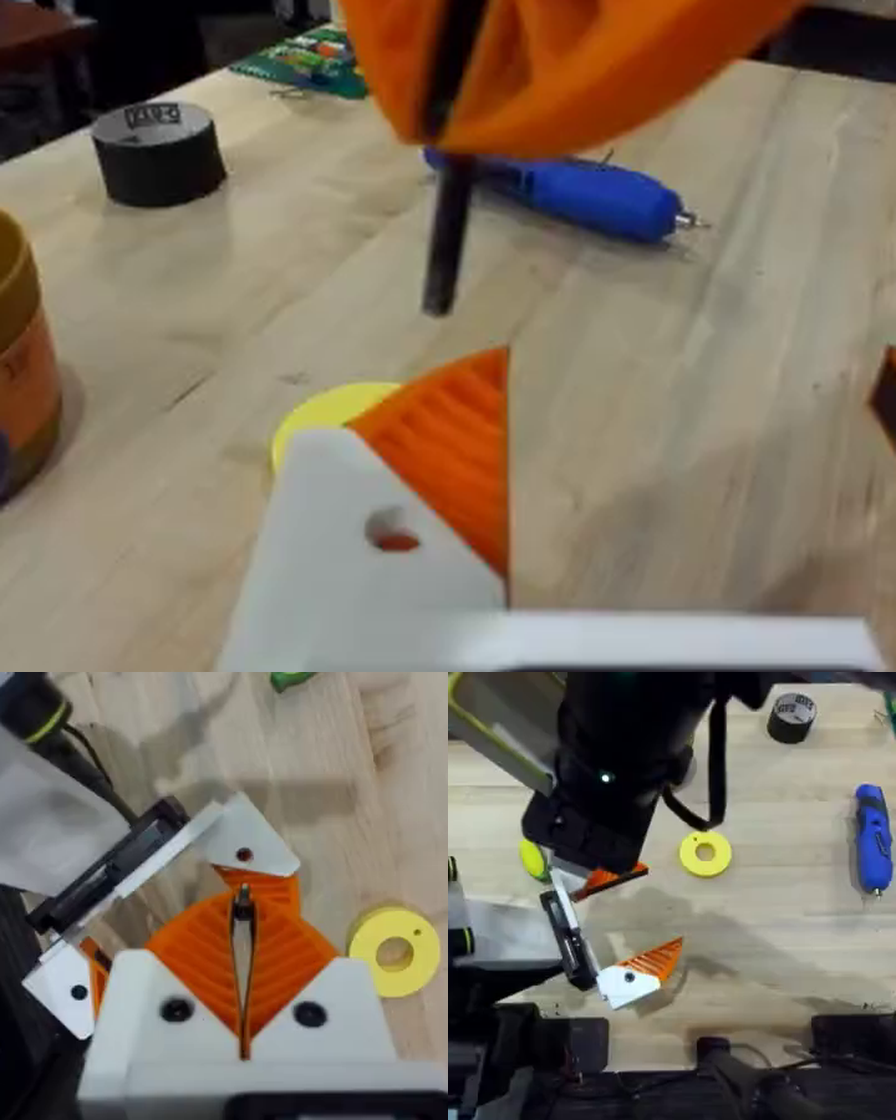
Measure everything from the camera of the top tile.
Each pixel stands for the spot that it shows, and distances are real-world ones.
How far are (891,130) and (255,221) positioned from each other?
0.586 m

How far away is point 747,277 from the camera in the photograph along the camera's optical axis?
527 mm

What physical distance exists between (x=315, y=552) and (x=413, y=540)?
2.2 cm

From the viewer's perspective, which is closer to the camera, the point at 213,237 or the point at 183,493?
the point at 183,493

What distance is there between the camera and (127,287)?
51.8 centimetres

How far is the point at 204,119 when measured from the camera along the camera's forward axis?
2.018ft

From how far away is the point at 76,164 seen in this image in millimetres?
665

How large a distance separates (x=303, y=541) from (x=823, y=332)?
446 mm

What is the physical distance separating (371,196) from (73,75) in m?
2.230

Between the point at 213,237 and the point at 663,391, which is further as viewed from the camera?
the point at 213,237

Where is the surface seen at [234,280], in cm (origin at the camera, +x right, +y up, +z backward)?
(-13.5, 3.5, -52.5)

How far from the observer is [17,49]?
125.2 centimetres

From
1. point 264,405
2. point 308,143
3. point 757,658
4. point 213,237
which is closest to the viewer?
point 757,658

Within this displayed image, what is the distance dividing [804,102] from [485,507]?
78.5 centimetres

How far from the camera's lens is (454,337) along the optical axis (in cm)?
47.6

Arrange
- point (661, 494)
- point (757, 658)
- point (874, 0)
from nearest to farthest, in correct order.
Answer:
1. point (757, 658)
2. point (661, 494)
3. point (874, 0)

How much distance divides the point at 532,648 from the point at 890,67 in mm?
1929

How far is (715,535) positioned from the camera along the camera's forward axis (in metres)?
0.357

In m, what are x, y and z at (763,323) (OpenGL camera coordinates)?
(0.194, 0.007, -0.485)

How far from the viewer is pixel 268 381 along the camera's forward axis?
445 millimetres

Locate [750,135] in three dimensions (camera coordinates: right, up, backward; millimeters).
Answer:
(277, 184, -723)

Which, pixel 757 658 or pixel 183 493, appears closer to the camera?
pixel 757 658

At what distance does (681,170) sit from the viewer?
66.0 centimetres
